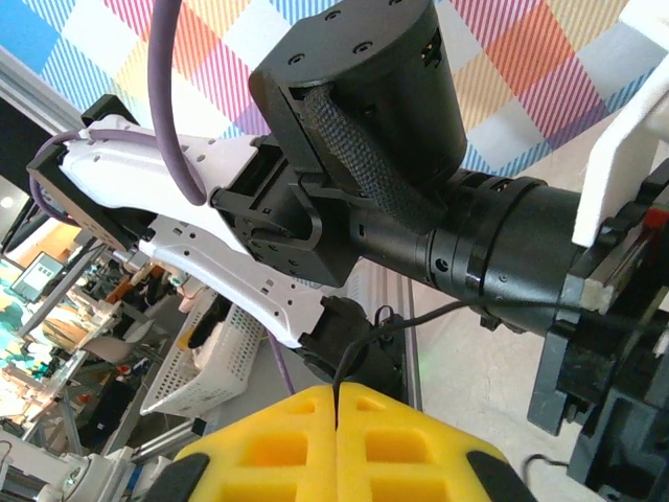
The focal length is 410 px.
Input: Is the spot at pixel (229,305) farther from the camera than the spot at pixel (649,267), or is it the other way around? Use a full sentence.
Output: Of the spot at pixel (229,305) and the spot at pixel (649,267), the one with the larger depth is the spot at pixel (229,305).
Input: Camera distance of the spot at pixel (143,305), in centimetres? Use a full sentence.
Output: In camera coordinates, the spot at pixel (143,305) has a depth of 366 cm.
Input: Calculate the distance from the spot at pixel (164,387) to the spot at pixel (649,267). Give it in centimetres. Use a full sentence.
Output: The spot at pixel (649,267) lies at a distance from the spot at pixel (164,387) of about 91 cm.
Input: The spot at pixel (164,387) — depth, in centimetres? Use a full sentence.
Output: Measured from the camera, the spot at pixel (164,387) is 87 cm away.
